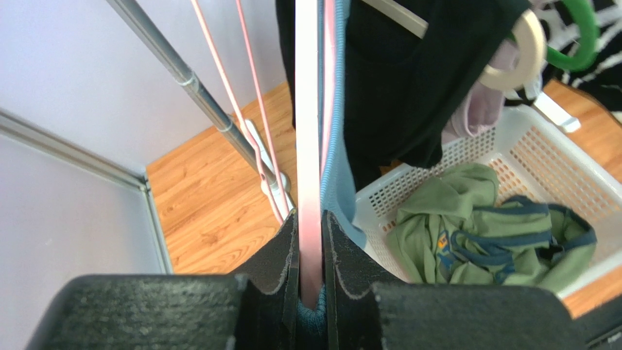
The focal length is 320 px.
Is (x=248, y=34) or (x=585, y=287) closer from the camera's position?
(x=585, y=287)

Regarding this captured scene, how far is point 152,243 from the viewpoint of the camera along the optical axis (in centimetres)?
74.1

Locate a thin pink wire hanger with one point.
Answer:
(228, 87)

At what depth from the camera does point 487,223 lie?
47.6 cm

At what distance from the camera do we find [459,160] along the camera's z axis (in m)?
0.56

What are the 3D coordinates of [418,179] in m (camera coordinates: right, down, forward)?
(0.181, 0.003, 0.554)

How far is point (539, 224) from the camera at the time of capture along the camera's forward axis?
446 mm

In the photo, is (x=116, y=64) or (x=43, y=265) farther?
(x=116, y=64)

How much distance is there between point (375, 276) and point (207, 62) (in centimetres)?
67.6

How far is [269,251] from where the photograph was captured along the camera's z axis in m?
0.09

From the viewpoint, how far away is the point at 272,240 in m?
0.10

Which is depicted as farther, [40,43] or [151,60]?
[151,60]

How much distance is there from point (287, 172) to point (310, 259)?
61.1 centimetres

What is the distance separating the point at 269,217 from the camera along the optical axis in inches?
26.23

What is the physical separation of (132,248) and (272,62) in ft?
1.71

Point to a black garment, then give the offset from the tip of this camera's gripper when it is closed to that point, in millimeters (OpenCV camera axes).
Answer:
[416,87], offset (117, -123, 213)

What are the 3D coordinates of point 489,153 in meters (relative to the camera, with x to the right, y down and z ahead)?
(0.323, -0.045, 0.582)

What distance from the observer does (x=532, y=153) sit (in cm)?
52.4

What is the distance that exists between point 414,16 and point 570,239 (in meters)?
0.38
